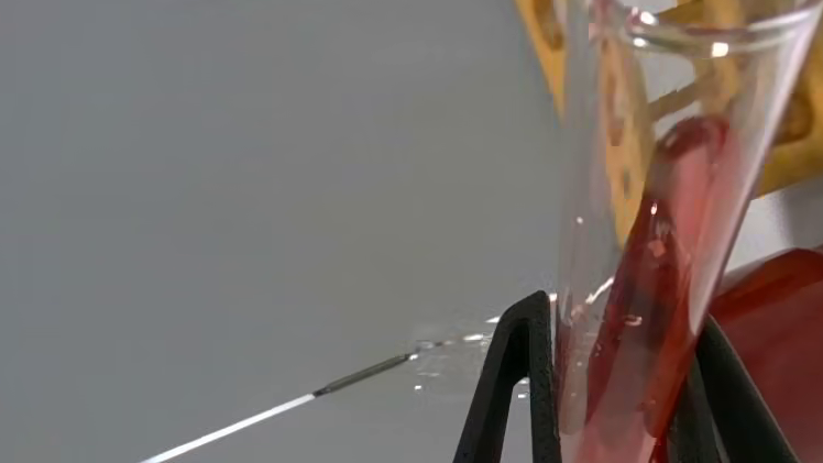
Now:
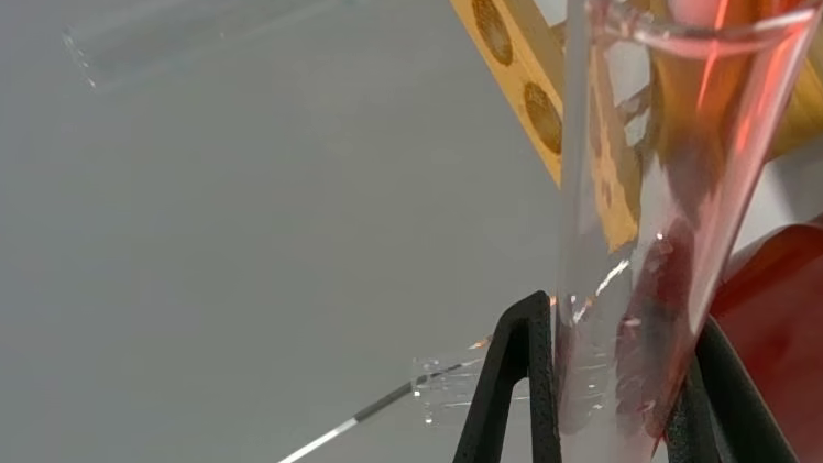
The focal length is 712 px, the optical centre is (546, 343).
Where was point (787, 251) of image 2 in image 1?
[786, 272]
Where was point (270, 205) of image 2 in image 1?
[271, 164]
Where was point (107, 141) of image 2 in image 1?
[114, 72]
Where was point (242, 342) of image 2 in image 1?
[220, 297]
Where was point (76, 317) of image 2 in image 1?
[51, 244]
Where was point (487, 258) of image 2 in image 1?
[479, 253]
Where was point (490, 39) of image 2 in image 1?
[543, 23]
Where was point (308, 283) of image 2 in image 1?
[297, 248]
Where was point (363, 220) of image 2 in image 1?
[362, 195]
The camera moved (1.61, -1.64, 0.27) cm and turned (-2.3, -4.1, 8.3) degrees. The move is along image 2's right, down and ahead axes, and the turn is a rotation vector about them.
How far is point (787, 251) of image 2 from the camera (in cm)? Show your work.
Same point in image 1: (786, 272)
Lens distortion: small
With the camera's turn undone = (786, 272) rotated by (2.3, 4.1, -8.3) degrees = (830, 202)
Disparity in y = 202 - 251 = -49 px
Pixels from centre = 202 - 343 = -141 px
Depth = (focal length · move down - pixels from centre · move ahead) / disparity = (712 · (-1.64) - (-141) · 0.27) / (-49) = (-1167.68 - (-38.07)) / (-49) = -1129.61 / (-49) = 23.1 cm
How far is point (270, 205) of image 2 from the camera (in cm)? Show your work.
Same point in image 1: (271, 164)
Lens distortion: small
With the camera's turn undone = (271, 164) rotated by (2.3, 4.1, -8.3) degrees = (301, 176)
Disparity in x = 301 - 270 = 31 px
Pixels from centre = 301 - 546 = -245 px
Depth = (focal length · move right - pixels from centre · move ahead) / disparity = (712 · 1.61 - (-245) · 0.27) / 31 = (1146.32 - (-66.15)) / 31 = 1212.47 / 31 = 39.1 cm
